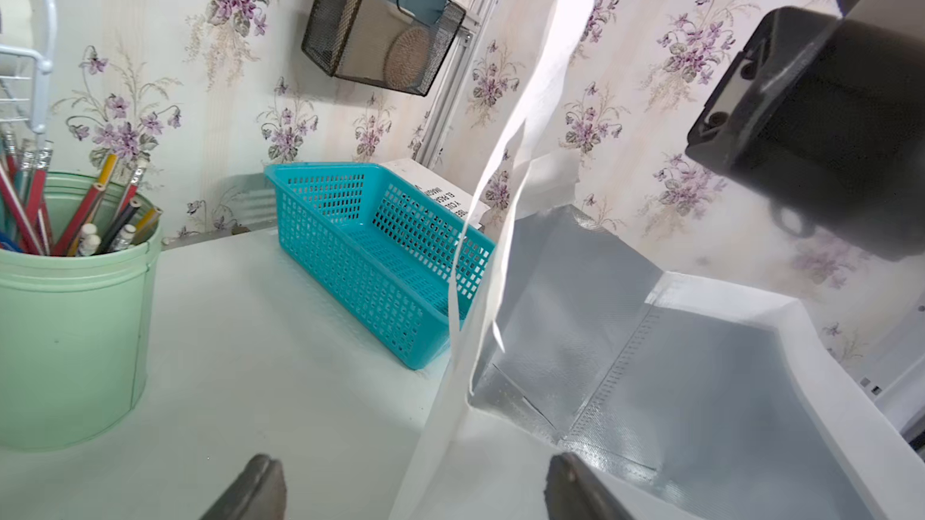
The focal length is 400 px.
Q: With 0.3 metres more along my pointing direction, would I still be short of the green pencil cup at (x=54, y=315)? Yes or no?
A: no
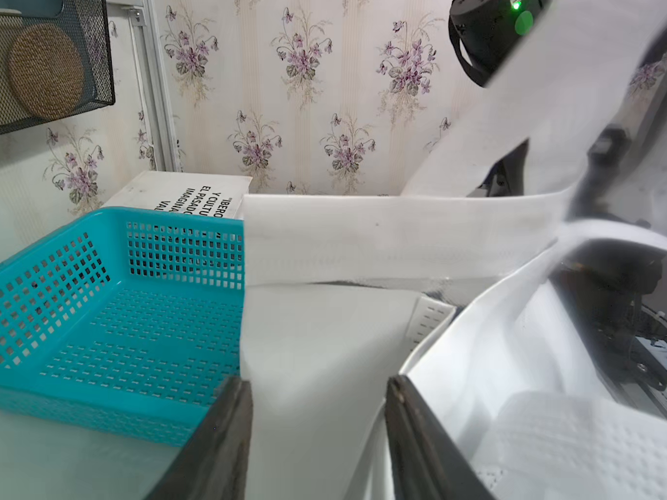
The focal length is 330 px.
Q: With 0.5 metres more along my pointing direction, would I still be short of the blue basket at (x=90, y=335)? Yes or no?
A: no
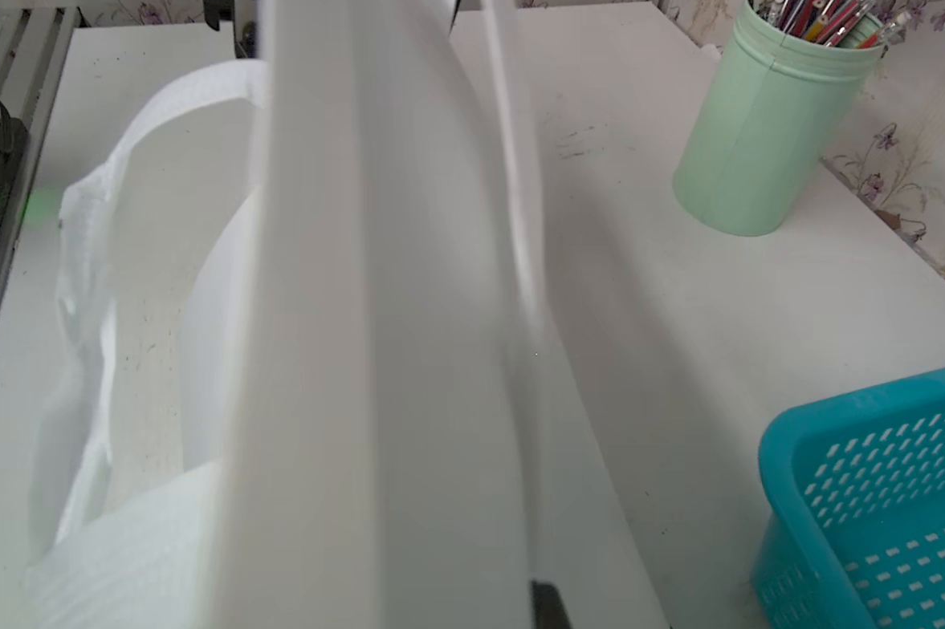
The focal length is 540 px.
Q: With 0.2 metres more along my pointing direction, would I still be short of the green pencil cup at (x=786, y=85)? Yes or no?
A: yes
